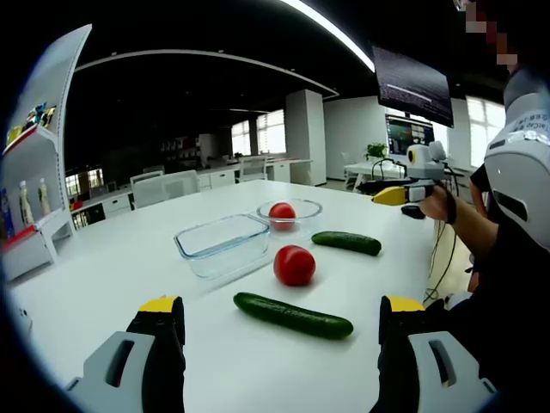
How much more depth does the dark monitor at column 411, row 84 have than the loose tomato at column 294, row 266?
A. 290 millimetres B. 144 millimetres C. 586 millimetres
A. 290 millimetres
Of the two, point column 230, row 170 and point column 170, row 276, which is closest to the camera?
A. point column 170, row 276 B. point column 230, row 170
A. point column 170, row 276
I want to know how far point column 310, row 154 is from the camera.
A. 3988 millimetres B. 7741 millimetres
A. 3988 millimetres
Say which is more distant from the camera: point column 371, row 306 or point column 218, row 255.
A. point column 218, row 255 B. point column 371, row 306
A. point column 218, row 255
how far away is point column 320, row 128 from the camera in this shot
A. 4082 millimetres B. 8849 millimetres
A. 4082 millimetres
